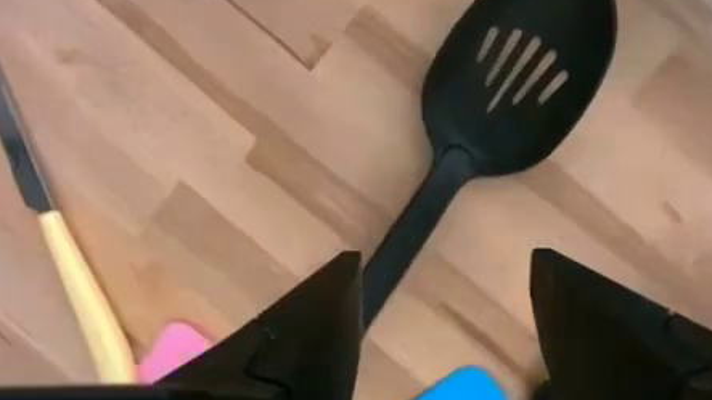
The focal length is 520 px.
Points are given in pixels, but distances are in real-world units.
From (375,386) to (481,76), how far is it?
16.5cm

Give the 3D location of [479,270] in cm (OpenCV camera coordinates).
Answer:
(6.2, 3.5, 25.5)

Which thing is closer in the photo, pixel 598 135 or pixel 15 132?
pixel 598 135

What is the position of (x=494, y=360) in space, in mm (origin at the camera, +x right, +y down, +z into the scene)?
(70, 81, 259)

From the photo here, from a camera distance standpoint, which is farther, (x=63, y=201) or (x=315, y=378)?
(x=63, y=201)

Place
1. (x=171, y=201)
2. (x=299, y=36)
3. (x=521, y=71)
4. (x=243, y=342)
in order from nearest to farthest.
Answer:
(x=243, y=342)
(x=521, y=71)
(x=299, y=36)
(x=171, y=201)

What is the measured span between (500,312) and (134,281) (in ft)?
0.637

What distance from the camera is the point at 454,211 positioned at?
254 mm

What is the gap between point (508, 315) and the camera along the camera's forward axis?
255 millimetres

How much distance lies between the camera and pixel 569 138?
0.785 ft

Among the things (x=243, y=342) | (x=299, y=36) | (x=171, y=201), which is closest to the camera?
(x=243, y=342)

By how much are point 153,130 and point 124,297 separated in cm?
9.2

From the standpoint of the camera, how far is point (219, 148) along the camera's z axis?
0.275m

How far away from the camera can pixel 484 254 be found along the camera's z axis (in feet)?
0.833

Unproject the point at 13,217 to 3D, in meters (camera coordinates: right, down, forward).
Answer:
(-0.186, 0.009, 0.302)

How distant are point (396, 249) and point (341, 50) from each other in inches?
3.95

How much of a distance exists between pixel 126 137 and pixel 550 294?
0.251 meters

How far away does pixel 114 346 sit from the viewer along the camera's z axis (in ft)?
0.949

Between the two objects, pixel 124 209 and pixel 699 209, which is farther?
pixel 124 209

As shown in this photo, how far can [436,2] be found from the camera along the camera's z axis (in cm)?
24.4

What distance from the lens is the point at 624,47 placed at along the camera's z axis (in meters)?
0.230

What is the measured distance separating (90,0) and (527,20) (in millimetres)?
220

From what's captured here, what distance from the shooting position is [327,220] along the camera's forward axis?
268mm
